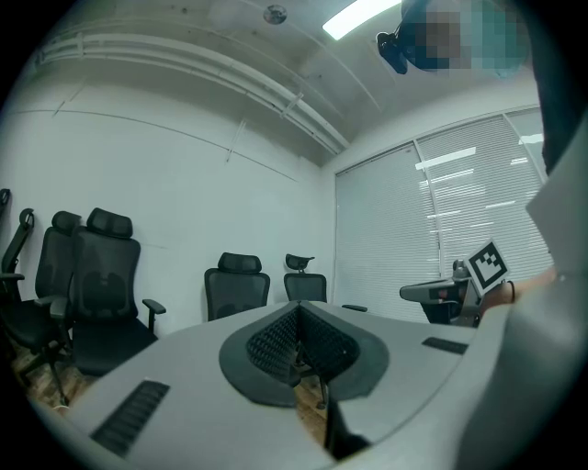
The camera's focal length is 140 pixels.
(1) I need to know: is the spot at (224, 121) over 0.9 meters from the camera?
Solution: yes
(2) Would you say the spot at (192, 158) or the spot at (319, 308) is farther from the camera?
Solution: The spot at (192, 158) lies farther out.
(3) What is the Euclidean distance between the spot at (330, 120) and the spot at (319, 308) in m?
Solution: It's about 2.591 meters.
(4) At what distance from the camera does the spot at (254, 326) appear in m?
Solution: It's roughly 0.068 meters from the lens.
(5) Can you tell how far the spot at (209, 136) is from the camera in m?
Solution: Estimated at 1.094 meters.
